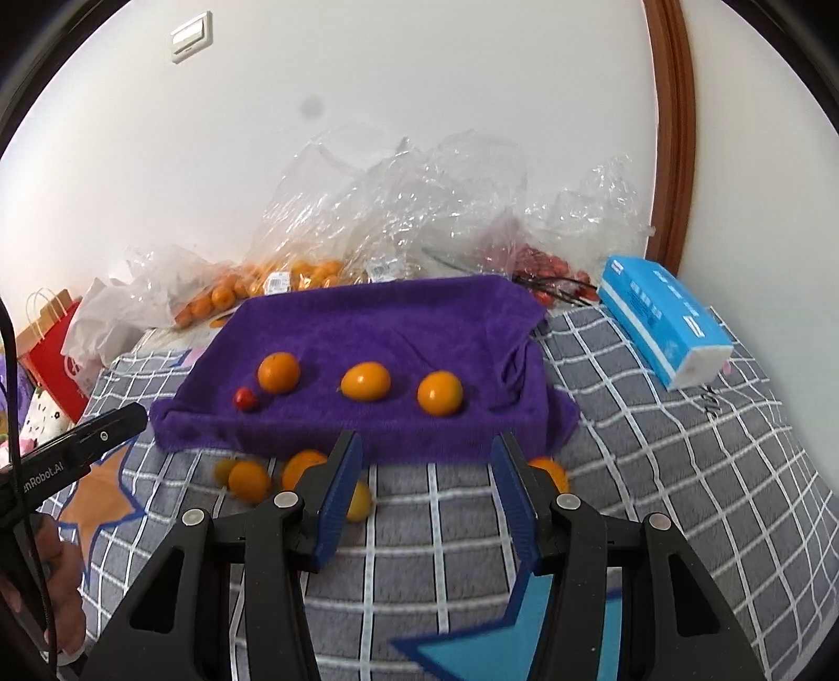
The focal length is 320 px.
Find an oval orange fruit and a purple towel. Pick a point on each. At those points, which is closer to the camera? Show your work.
Oval orange fruit: pixel (366, 382), depth ≈ 25.2 cm
Purple towel: pixel (388, 325), depth ≈ 34.7 cm
Comparison: 25.2 < 34.7
Closer: oval orange fruit
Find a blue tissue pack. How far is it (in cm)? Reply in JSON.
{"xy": [661, 325], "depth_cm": 23.5}
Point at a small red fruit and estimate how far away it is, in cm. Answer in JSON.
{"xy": [245, 398], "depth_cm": 25.6}
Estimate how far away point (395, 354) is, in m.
0.311
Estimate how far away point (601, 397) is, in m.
0.245
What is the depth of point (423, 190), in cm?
32.4
